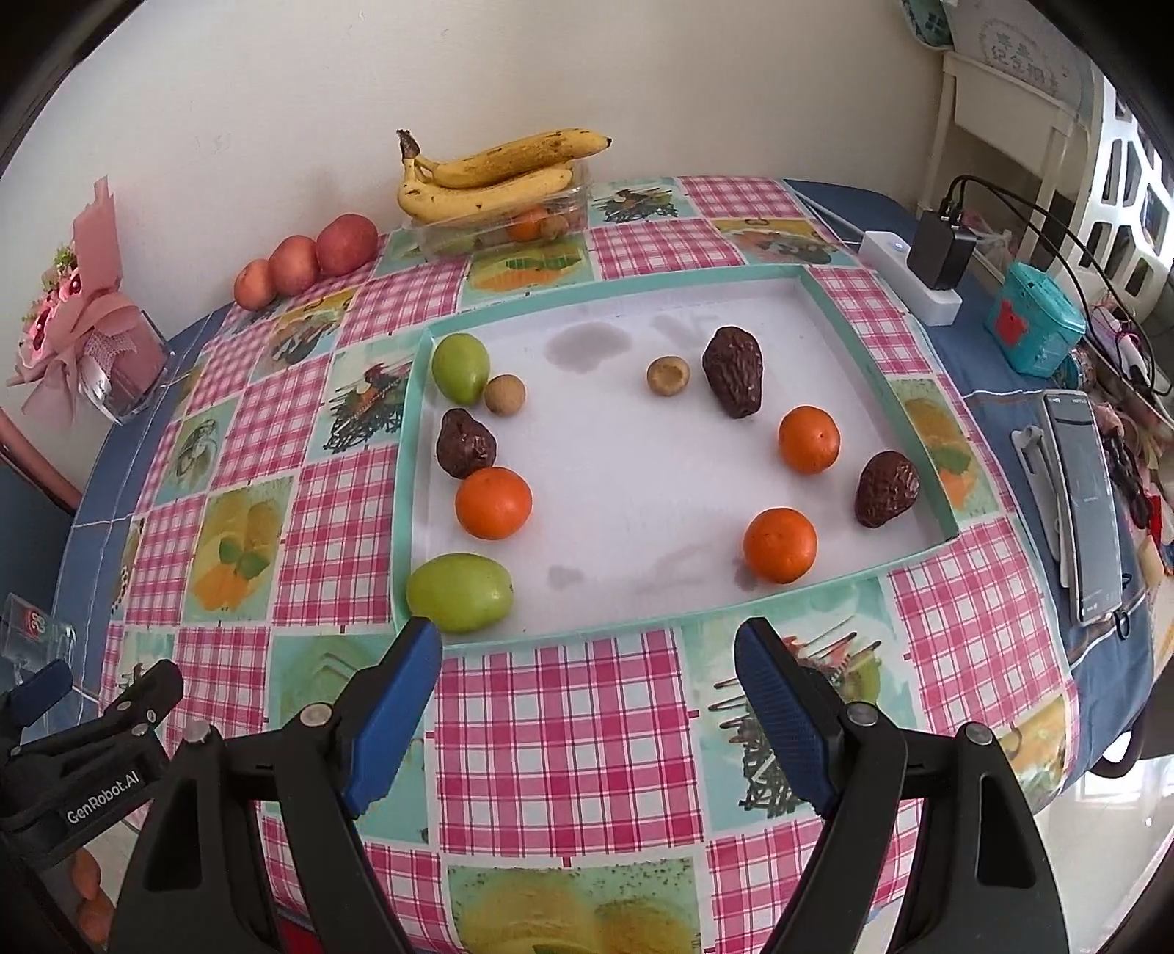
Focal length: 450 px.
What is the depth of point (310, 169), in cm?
36.8
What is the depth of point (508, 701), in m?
0.20
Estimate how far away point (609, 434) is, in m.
0.26
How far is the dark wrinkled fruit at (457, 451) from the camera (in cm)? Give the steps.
True size: about 3.3 cm
Opposite edges: (441, 467), (484, 425)
Size in the image = sqrt((484 - 441)^2 + (467 - 425)^2) = 60 px
Distance = focal length * true size / size in the image = 450 * 3.3 / 60 = 24.8 cm
